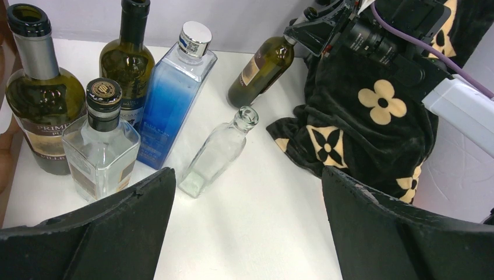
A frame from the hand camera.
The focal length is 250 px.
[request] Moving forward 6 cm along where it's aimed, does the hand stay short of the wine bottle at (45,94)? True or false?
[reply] true
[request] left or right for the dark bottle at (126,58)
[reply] left
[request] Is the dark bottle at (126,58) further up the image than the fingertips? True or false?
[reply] true
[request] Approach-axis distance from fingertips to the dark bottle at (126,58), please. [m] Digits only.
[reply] 0.220
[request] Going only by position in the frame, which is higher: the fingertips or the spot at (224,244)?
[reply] the fingertips
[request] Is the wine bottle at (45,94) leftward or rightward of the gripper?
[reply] left
